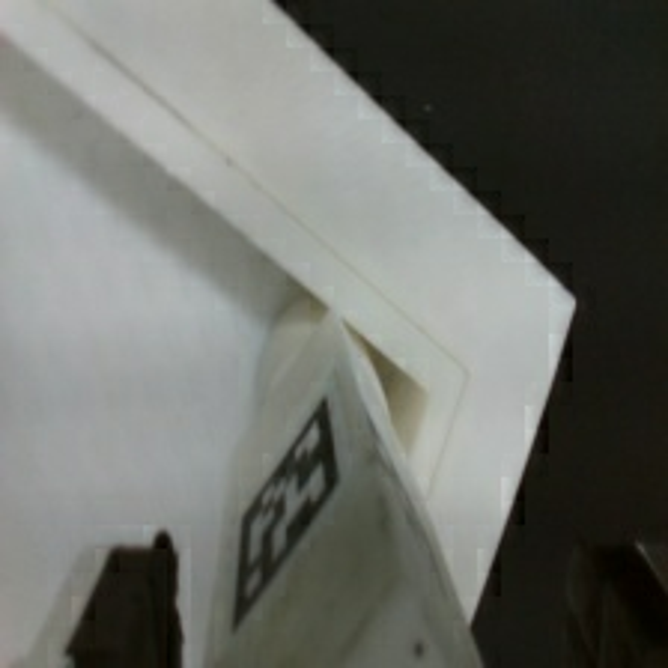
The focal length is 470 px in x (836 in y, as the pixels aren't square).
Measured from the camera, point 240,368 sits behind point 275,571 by 6.7 cm.
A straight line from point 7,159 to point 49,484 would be 5.0 cm long.
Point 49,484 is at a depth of 13.2 cm.
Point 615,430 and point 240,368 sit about 12.1 cm from each other.
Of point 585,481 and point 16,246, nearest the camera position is point 16,246.
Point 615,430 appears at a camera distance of 15.5 cm.
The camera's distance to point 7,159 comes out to 11.9 cm.
